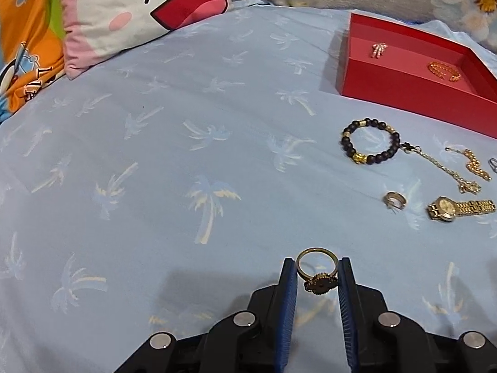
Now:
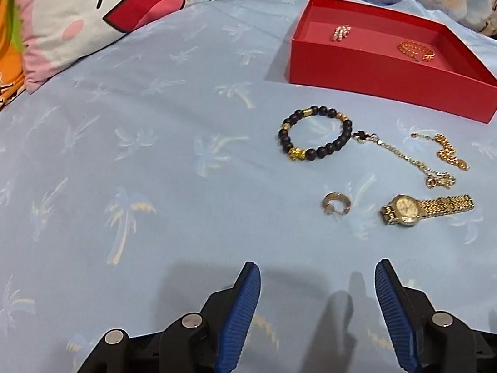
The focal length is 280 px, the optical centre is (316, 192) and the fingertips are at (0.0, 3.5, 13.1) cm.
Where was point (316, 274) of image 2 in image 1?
[383, 255]
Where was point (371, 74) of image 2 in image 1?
[412, 94]
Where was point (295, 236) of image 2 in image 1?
[364, 225]
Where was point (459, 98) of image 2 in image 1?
[481, 118]
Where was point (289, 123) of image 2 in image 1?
[349, 132]
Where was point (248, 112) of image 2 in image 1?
[310, 118]
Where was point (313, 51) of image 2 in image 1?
[363, 69]
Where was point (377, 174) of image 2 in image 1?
[422, 179]
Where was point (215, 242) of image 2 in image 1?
[298, 227]
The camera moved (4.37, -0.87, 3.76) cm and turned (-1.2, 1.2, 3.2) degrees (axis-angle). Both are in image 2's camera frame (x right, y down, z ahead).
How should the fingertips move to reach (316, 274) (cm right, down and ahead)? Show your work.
Same point in image 1: (383, 255)
Lens distortion: small
Corrected for the turn = (383, 255) rotated by (1.2, -1.2, -3.2) degrees = (380, 245)
Disparity in x = 380 - 316 = 64 px
Pixels from centre = 380 - 316 = 64 px
Depth = (focal length × move right - pixels from centre × move ahead) / disparity = (280 × 4.37 - 64 × 3.76) / 64 = (1223.6 - 240.64) / 64 = 982.96 / 64 = 15.4 cm
Right of the camera = (x - centre x) × depth / focal length = (316 - 316) × 15.4 / 280 = 0.0 cm
Down from the camera = (y - centre y) × depth / focal length = (274 - 192) × 15.4 / 280 = 4.5 cm
Offset = (right, down, depth) - fingertips = (0.0, 4.5, 15.4) - (0.0, 3.5, 13.1) = (0.0, 1.0, 2.3) cm
Between the fingers? no
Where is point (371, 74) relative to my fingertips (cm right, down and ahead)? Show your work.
Same point in image 1: (412, 94)
Lens distortion: too large to triangulate
Depth ≈ 25.6 cm
Right of the camera ≈ 5.5 cm
Down from the camera ≈ -11.7 cm
Offset = (right, down, depth) - fingertips = (5.5, -11.7, 25.6) - (0.0, 3.5, 13.1) = (5.5, -15.2, 12.5) cm
Between the fingers? no
